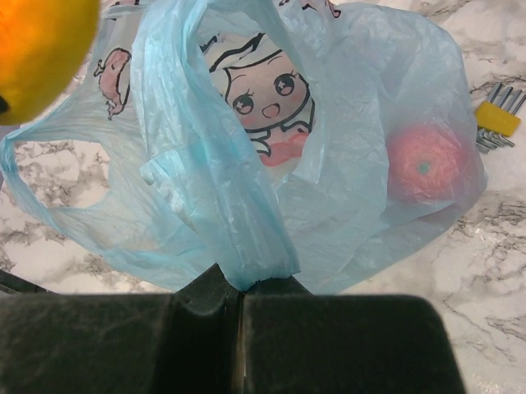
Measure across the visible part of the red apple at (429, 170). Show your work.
True span ≈ 6.2 cm
Edge pixels: (429, 125), (429, 202)
Apparent span = 202 − 125 = 77 px
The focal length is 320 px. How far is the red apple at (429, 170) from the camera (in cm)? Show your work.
Distance = focal length × true span ÷ apparent span = 320 × 6.2 ÷ 77 = 25.8 cm
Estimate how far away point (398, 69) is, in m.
0.262
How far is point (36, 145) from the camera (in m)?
0.577
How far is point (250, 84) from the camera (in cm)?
35.6
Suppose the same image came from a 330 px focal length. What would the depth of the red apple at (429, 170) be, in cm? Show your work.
Distance = focal length × true span ÷ apparent span = 330 × 6.2 ÷ 77 = 26.6 cm
